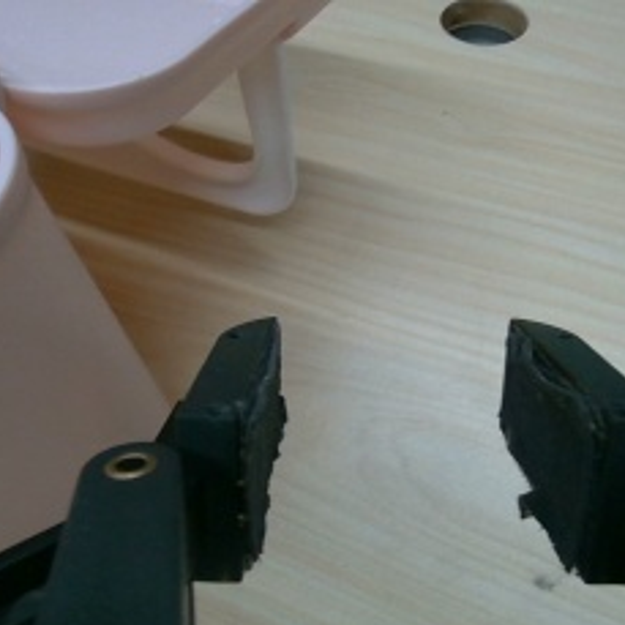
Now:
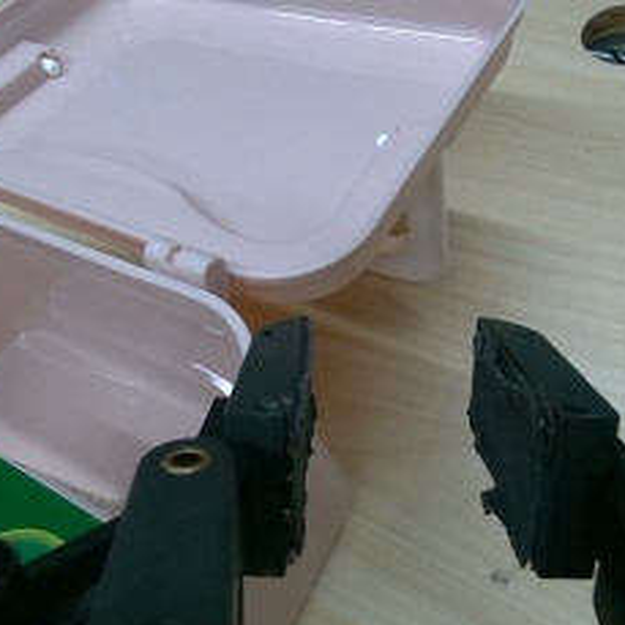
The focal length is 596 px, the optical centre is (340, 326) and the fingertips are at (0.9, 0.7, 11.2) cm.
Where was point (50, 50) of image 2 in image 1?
out of view
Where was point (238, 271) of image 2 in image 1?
[15, 86]
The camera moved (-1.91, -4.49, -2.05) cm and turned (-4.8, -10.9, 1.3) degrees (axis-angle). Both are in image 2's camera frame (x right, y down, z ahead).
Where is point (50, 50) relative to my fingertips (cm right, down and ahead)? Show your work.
In image 1: out of view, so can't triangulate
Estimated depth ~ 25.8 cm
Right of the camera ~ -12.7 cm
Down from the camera ~ -12.1 cm
From the fingertips = (right, down, depth) - fingertips = (-12.7, -12.1, 25.8) - (0.9, 0.7, 11.2) = (-13.6, -12.8, 14.6) cm
Between the fingers? no
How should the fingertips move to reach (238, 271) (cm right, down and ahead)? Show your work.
In image 1: (15, 86)
Lens distortion: small
Corrected for the turn = (15, 86) rotated by (4.8, 10.9, -1.3) degrees = (136, 54)
Shift in y = 54 - 271 = -217 px
Pixels from centre = 54 - 326 = -272 px
Depth = (focal length * move down - pixels from centre * move ahead) / shift = (596 * (-4.49) - (-272) * (-2.05)) / (-217) = (-2676.04 - 557.6) / (-217) = -3233.64 / (-217) = 14.9 cm
Right of the camera = (x - centre x) * depth / focal length = (238 - 340) * 14.9 / 596 = -2.5 cm
Down from the camera = (y - centre y) * depth / focal length = (271 - 326) * 14.9 / 596 = -1.4 cm
From the fingertips = (right, down, depth) - fingertips = (-2.5, -1.4, 14.9) - (0.9, 0.7, 11.2) = (-3.4, -2.1, 3.7) cm
Between the fingers? no
